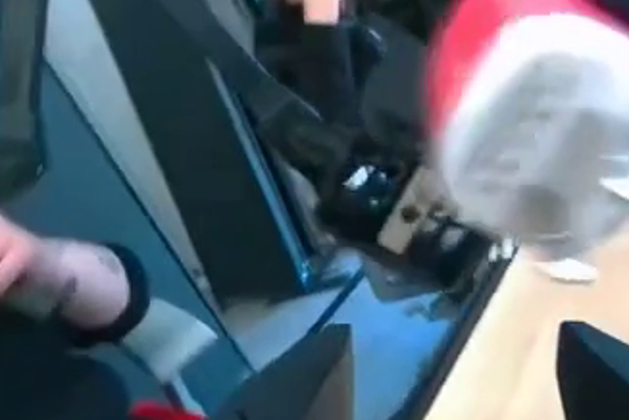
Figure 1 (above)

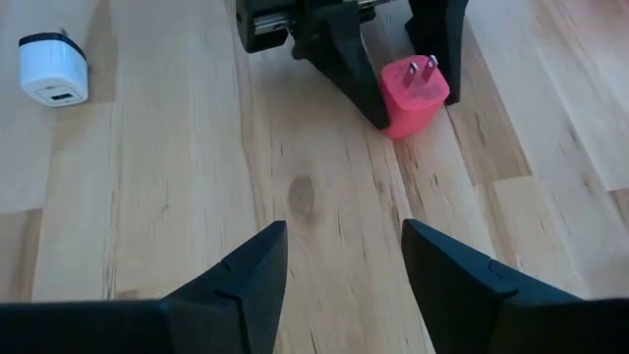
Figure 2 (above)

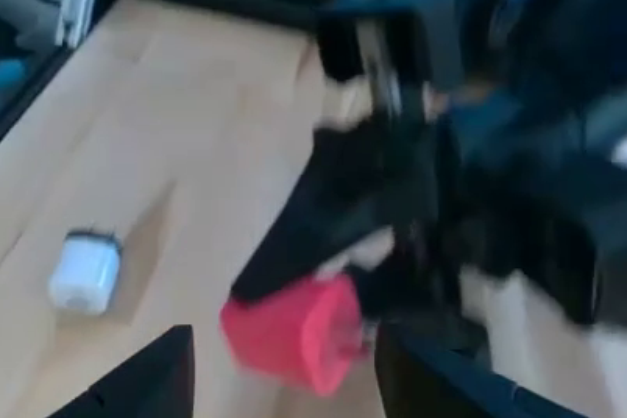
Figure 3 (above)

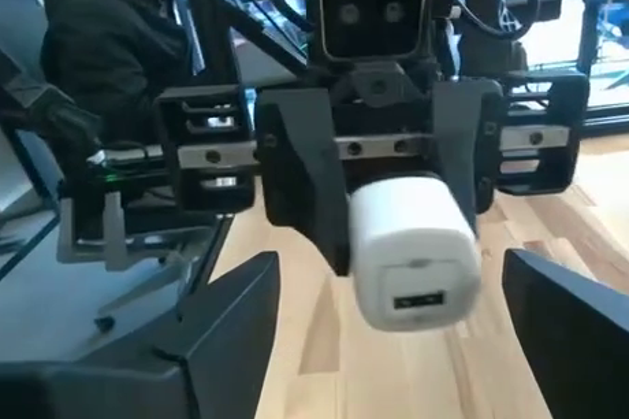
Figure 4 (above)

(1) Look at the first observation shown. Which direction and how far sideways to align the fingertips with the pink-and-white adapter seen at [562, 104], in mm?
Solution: Right 8 mm
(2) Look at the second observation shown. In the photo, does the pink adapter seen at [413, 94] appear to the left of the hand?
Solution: No
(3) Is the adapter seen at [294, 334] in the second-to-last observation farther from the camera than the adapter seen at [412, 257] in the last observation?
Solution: Yes
